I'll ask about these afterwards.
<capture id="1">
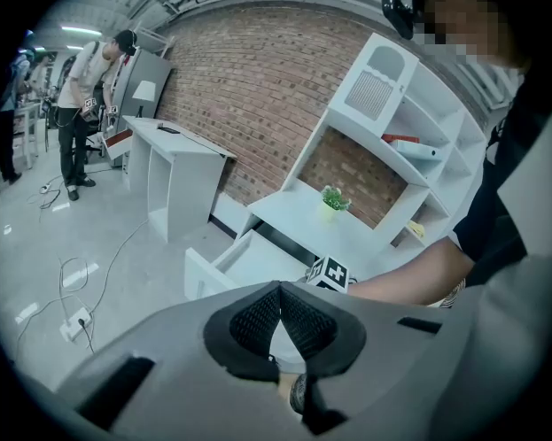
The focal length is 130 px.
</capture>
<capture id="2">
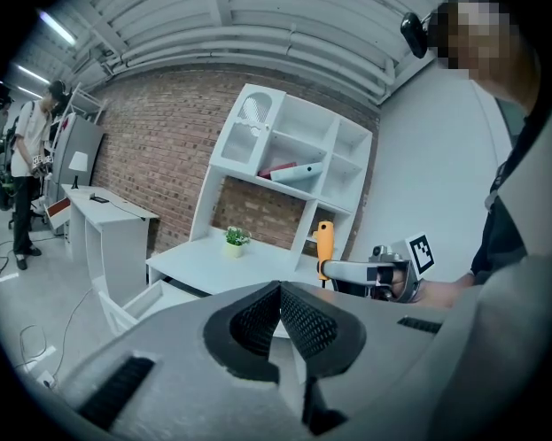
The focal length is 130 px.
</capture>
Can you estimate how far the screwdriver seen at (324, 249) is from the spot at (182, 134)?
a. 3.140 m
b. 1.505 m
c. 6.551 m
b
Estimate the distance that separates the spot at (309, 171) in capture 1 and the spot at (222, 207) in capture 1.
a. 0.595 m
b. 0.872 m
b
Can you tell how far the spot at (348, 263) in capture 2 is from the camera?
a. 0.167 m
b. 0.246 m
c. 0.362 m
a
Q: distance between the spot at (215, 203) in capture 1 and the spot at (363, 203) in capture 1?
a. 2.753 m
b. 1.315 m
b
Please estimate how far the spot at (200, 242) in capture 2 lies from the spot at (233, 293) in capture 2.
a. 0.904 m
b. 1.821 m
a
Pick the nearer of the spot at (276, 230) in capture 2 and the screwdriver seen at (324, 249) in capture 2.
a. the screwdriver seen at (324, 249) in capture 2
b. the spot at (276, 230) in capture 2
a
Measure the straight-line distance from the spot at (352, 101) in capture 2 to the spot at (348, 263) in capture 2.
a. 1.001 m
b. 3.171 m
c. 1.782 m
c
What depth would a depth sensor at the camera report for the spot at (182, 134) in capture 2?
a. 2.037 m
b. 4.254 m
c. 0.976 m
c
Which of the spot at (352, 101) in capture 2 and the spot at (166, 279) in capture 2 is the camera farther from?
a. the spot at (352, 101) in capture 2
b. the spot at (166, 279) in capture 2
a
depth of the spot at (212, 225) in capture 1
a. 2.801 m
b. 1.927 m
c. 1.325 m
c
